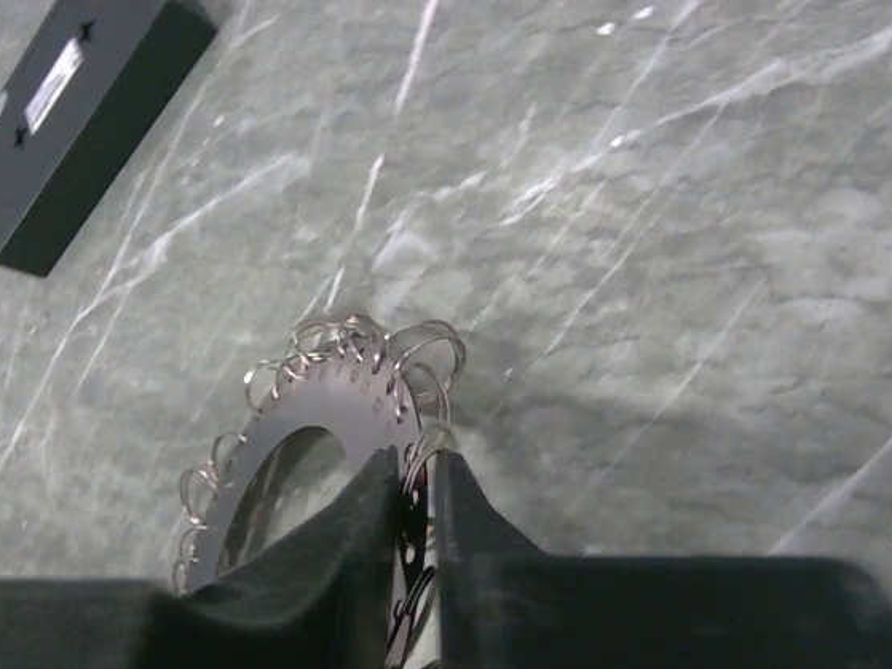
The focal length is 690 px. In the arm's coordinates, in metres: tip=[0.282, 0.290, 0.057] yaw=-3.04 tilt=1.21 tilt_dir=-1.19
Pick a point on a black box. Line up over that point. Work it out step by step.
Black box: at (114, 51)
Spot straight below the gripper: (522, 484)
Offset right in the picture ≈ -0.181 m
Offset up in the picture ≈ 0.197 m
Picture right, in the arm's axes = (cos(yaw), sin(yaw)) = (cos(-3.04), sin(-3.04)) = (-0.995, -0.101)
Picture up, in the arm's axes = (-sin(yaw), cos(yaw)) = (0.101, -0.995)
Move = offset right × picture right + offset up × picture up = -0.181 × (-0.995, -0.101) + 0.197 × (0.101, -0.995) = (0.200, -0.178) m
Target = tip + move = (0.282, 0.290) + (0.200, -0.178) = (0.482, 0.112) m
Distance to move = √(0.200² + (-0.178)²) = 0.268 m
Lined up already (within 0.02 m)? 0.268 ≥ 0.02, so no
